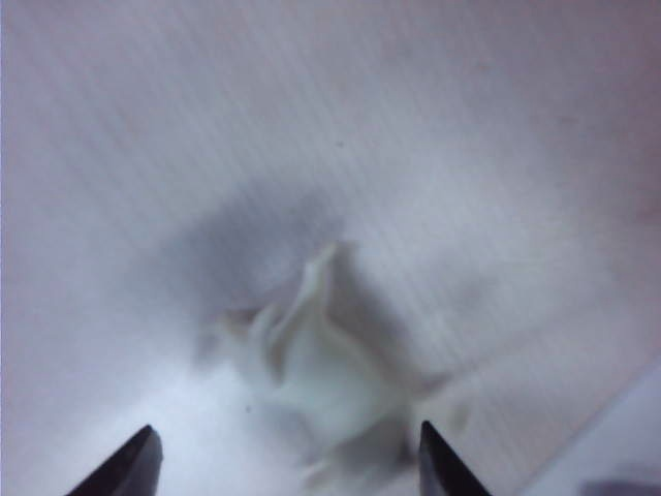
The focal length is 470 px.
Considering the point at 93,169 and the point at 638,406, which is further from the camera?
the point at 638,406

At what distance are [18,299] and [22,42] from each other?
0.058 meters

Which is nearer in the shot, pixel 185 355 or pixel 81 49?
pixel 81 49

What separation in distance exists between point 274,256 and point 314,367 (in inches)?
1.21

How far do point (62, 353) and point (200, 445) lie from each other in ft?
0.139

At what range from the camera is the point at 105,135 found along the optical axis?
0.332ft

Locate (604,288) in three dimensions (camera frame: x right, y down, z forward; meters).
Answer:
(0.064, 0.010, 0.113)

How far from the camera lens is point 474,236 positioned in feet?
0.356

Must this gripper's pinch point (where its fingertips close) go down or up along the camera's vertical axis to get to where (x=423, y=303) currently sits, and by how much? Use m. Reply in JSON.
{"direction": "up", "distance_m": 0.023}

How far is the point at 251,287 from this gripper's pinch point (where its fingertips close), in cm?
3.4

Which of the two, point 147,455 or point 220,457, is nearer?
point 147,455

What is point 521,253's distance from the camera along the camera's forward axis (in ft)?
0.361

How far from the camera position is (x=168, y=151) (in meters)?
0.102

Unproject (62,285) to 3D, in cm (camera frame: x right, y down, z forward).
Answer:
(-6.5, 0.9, 11.1)

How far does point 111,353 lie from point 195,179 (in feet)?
0.164

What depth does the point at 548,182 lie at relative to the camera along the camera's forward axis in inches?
4.14

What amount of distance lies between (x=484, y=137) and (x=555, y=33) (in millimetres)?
24

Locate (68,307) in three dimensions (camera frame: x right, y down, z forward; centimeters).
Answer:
(-6.4, 1.5, 11.3)

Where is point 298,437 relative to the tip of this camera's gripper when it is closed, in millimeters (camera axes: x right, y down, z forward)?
(-1, 14, 29)

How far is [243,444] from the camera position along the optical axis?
4.95 inches

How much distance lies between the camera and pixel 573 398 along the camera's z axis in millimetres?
122

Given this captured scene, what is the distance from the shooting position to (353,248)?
109 mm

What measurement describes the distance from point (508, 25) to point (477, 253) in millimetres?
49

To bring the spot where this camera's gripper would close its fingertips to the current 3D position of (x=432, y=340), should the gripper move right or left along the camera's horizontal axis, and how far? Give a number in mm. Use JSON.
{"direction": "right", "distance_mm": 33}

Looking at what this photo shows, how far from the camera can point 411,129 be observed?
0.333 feet
